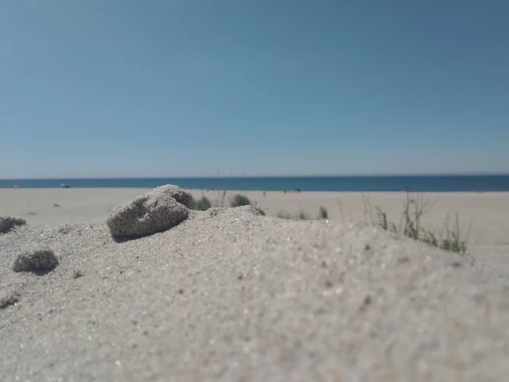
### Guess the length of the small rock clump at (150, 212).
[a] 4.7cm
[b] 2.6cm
[a] 4.7cm

